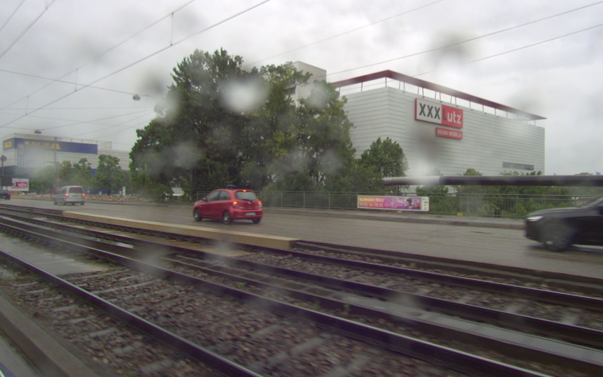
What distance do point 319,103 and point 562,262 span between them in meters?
29.4

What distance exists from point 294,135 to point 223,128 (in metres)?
8.60

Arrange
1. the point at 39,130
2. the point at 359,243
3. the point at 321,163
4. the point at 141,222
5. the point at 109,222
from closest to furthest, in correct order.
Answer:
the point at 359,243 → the point at 141,222 → the point at 109,222 → the point at 321,163 → the point at 39,130

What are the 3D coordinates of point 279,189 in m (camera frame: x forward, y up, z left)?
(32.07, -0.04, 1.75)

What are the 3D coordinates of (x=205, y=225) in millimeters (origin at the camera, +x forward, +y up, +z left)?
(15752, -1431, 3787)

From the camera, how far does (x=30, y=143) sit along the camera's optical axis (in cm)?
6221

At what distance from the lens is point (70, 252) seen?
1020 centimetres

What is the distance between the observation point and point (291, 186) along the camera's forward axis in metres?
32.0

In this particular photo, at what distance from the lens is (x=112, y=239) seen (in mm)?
12269

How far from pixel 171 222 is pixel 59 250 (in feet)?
21.2

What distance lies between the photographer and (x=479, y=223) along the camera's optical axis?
1688cm

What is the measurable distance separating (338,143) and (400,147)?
1689 centimetres

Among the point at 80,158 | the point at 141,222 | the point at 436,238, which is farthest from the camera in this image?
the point at 80,158

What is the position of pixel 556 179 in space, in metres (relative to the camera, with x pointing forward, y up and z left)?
(32.62, 0.73, -21.62)

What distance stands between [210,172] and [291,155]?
25.5 feet

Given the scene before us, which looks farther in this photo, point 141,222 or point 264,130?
point 264,130

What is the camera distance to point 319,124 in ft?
115

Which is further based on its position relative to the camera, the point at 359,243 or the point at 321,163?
the point at 321,163

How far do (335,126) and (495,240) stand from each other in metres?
23.6

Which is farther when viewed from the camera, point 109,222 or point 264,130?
point 264,130

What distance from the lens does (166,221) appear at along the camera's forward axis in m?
15.6

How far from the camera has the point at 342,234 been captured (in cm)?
1303

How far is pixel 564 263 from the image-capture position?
26.4 feet
